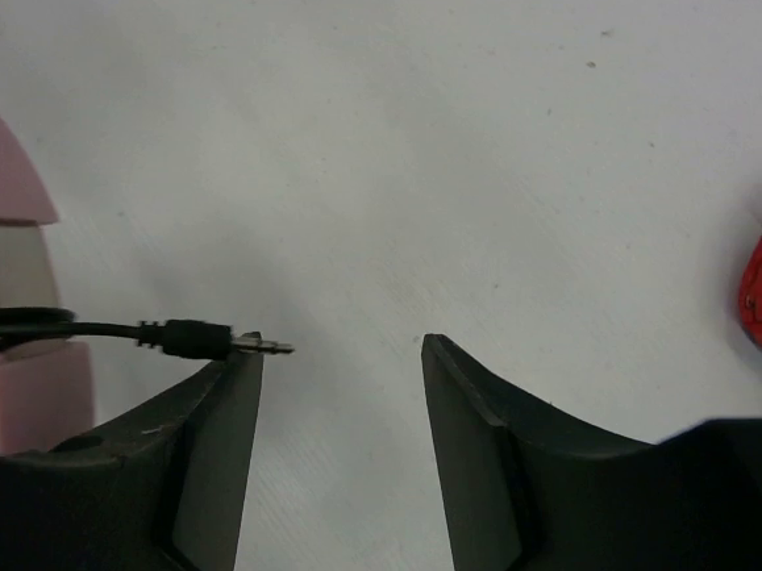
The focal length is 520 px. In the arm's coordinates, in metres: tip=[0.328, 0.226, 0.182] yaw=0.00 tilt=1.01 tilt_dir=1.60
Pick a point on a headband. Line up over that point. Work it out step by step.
Headband: pixel (0, 190)
Spot straight below the gripper: (355, 346)
Error right in the picture ~ -0.070 m
Error up in the picture ~ 0.031 m
Picture right, in the arm's axes = (cos(yaw), sin(yaw)) = (cos(0.00), sin(0.00)) = (1.000, 0.000)
Picture up, in the arm's axes = (-sin(yaw), cos(yaw)) = (0.000, 1.000)
Move = error right * picture right + error up * picture up = -0.070 * (1.000, 0.000) + 0.031 * (0.000, 1.000) = (-0.070, 0.031) m
Goal = tip + move = (0.328, 0.226) + (-0.070, 0.031) = (0.258, 0.257) m
Length of the move = sqrt((-0.070)**2 + 0.031**2) = 0.077 m
Lined up before moving (within 0.02 m)? 0.077 >= 0.02, so no
